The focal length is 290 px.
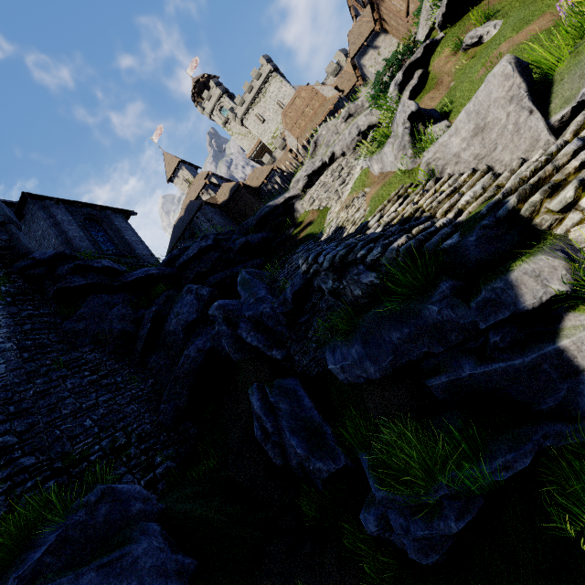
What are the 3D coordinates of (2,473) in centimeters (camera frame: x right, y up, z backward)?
(-854, -531, -861)

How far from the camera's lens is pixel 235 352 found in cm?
1124

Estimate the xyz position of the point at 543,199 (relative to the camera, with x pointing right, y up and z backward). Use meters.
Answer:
(3.13, 1.16, -3.65)

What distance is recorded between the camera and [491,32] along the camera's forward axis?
939 centimetres

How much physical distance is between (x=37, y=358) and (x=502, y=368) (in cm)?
1549

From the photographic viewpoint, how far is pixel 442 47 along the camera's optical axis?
1112 cm

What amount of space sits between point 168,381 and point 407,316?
1224 cm

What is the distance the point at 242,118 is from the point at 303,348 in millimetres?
56465

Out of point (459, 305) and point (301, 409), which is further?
point (301, 409)

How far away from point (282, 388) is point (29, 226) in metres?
20.0

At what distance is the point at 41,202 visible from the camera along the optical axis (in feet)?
60.1

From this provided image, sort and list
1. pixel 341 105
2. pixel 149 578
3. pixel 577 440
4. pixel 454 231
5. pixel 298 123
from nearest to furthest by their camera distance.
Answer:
1. pixel 577 440
2. pixel 454 231
3. pixel 149 578
4. pixel 341 105
5. pixel 298 123

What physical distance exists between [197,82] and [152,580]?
74894 mm

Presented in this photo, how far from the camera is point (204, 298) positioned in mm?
15445

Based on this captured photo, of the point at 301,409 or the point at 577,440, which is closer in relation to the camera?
the point at 577,440

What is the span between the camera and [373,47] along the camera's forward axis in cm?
2544

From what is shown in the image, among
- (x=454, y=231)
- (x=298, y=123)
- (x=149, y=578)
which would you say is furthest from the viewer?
(x=298, y=123)

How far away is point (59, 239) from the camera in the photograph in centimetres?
1720

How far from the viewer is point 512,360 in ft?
12.4

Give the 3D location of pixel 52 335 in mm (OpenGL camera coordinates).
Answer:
(-10594, -1877, -12914)

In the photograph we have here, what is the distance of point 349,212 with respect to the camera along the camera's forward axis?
436 inches

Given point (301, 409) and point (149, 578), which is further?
point (301, 409)

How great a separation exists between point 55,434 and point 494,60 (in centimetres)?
1821
